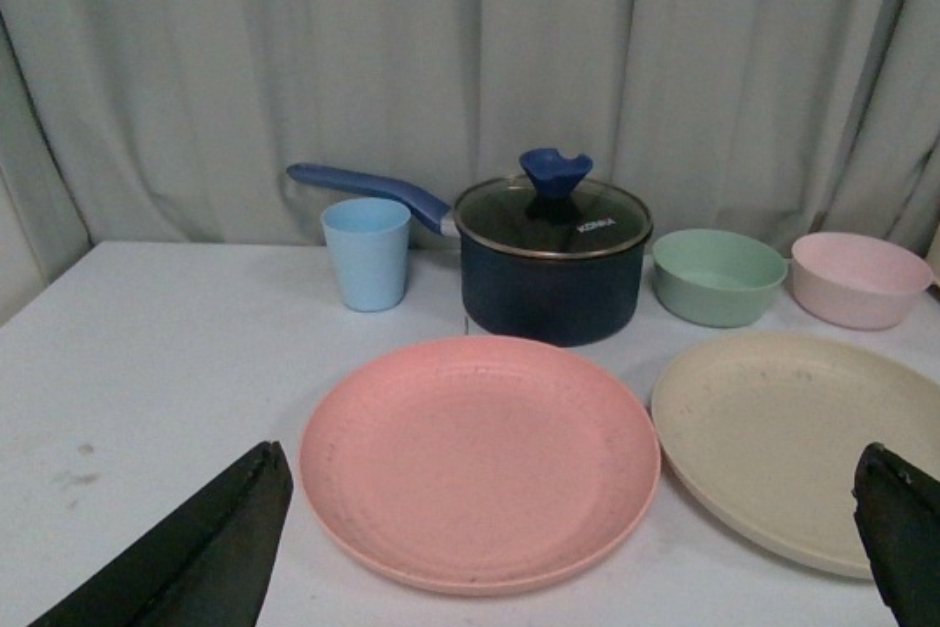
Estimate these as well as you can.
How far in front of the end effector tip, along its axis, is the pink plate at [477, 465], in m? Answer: approximately 0.270 m
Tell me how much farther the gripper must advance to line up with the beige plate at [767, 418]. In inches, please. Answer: approximately 12.4 in
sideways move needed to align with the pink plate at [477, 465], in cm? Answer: 1.9 cm left
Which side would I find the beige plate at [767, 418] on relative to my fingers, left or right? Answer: right
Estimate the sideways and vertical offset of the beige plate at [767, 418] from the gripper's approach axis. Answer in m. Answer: 0.189 m right, 0.255 m down
